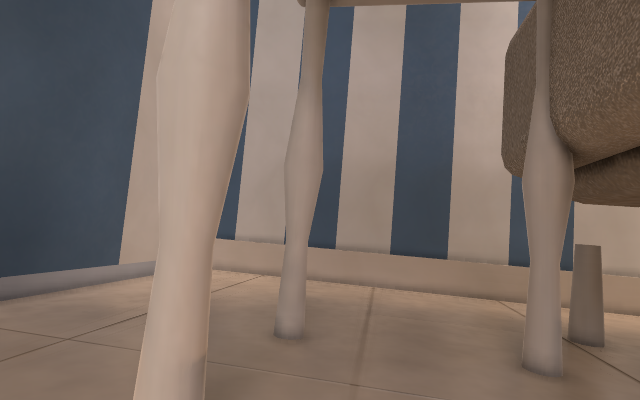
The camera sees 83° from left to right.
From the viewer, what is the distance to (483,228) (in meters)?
1.381

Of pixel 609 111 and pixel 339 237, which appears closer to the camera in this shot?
pixel 609 111

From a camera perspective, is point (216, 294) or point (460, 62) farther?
point (460, 62)

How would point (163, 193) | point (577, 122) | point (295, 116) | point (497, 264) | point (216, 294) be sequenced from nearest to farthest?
point (163, 193), point (577, 122), point (295, 116), point (216, 294), point (497, 264)

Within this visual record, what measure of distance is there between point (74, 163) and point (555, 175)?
1054 millimetres

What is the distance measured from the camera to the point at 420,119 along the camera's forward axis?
1.462 metres

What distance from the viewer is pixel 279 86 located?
5.192 feet

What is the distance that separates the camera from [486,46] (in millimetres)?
1445

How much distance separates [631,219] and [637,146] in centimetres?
99.5

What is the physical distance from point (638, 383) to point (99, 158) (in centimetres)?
125.3

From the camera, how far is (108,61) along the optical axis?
993 millimetres

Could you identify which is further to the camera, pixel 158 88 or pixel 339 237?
pixel 339 237

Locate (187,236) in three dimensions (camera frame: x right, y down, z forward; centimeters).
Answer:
(-10.6, 2.9, 28.8)

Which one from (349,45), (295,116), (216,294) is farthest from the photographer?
(349,45)

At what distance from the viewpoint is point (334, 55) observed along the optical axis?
155.2 centimetres

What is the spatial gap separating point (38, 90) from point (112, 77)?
23.5 cm

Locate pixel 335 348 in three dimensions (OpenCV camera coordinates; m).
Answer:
(0.027, 0.259, 0.629)

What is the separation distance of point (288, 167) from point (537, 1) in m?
0.555

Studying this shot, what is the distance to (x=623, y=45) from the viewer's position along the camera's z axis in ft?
1.412

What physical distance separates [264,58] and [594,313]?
4.822 feet

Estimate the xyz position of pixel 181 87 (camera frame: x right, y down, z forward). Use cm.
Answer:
(-10.8, -8.8, 28.3)

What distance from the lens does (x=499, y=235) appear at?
136.8cm

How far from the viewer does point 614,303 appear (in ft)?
4.131
